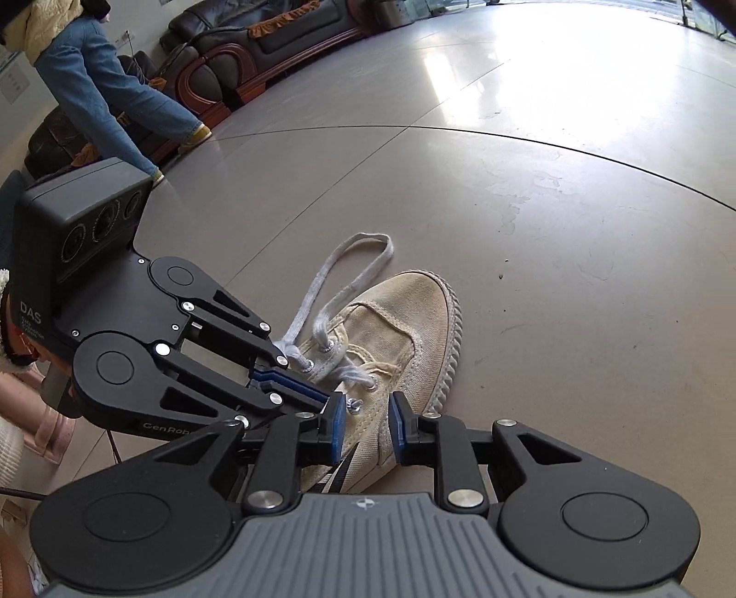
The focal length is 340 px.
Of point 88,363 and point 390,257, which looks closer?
point 88,363

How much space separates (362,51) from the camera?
1227mm

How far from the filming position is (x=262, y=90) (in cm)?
150.2

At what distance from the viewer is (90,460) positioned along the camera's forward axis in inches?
13.14

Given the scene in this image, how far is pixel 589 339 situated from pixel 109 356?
25.6 centimetres

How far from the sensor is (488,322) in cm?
22.8

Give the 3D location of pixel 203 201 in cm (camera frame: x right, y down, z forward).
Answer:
(-35.8, -25.9, 67.1)

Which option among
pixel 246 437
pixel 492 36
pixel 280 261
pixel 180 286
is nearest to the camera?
pixel 246 437

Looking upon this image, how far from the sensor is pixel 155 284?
15.9cm

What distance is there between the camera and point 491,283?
0.25m

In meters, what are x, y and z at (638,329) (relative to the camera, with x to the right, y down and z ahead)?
(0.176, 0.007, 0.174)

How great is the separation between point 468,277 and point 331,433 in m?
0.20

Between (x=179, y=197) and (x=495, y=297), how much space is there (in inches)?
35.46

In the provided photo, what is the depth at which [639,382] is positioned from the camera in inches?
6.17

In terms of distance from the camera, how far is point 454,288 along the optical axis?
25.9 centimetres

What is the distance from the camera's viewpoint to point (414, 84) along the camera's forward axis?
0.62 m

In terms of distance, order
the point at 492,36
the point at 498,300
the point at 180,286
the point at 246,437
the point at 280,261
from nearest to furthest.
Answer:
the point at 246,437
the point at 180,286
the point at 498,300
the point at 280,261
the point at 492,36

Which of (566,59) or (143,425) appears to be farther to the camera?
(566,59)

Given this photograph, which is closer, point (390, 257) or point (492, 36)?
point (390, 257)

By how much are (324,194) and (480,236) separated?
0.775 feet

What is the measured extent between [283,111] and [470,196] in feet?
2.89

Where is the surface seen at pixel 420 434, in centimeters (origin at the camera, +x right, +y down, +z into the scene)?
(1.6, 3.3, 9.5)

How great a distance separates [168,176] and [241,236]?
3.356 feet
